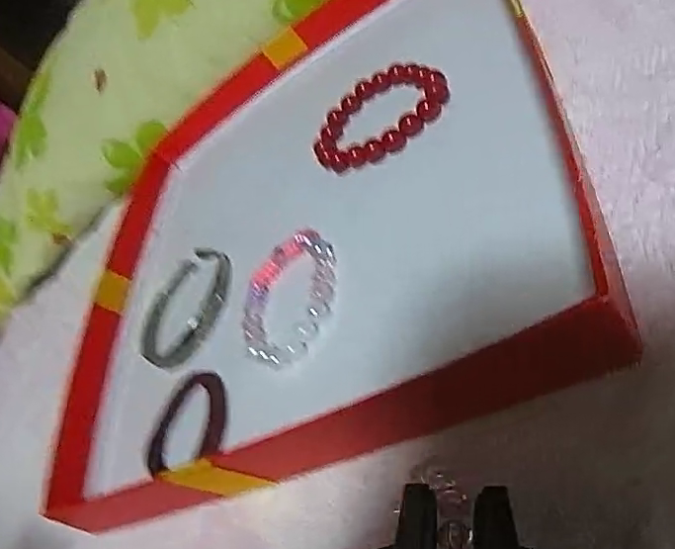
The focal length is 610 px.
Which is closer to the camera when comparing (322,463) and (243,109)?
(322,463)

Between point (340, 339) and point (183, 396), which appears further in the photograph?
point (183, 396)

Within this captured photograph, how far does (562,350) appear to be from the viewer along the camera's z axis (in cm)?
13.0

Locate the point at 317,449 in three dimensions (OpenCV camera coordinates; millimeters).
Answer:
(-6, 50, 171)

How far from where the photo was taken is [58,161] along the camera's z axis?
517 millimetres

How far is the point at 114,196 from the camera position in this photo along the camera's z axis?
0.537 m

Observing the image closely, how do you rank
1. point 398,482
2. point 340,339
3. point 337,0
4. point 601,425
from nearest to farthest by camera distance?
1. point 601,425
2. point 398,482
3. point 340,339
4. point 337,0

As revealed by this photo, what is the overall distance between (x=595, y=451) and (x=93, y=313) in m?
0.285

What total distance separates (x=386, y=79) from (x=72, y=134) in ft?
1.147

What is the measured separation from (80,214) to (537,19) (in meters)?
0.450

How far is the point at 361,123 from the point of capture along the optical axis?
270mm

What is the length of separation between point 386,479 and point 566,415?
0.055 metres

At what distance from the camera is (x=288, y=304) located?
23.5 centimetres

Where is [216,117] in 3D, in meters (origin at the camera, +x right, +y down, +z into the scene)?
(-0.083, -0.106, 0.396)

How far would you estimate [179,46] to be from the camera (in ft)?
1.416

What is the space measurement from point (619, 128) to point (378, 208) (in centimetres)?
9.3

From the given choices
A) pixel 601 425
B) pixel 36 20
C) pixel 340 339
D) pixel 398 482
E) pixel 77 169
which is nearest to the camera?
pixel 601 425

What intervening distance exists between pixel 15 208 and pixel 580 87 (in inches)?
22.46

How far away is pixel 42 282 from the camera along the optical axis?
2.030ft

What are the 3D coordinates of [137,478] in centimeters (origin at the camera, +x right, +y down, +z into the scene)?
(-9.3, 8.8, 25.3)

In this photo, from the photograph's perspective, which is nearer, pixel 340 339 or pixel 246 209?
pixel 340 339

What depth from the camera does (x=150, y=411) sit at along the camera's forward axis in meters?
0.272

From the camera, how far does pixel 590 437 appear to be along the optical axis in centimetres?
13.2
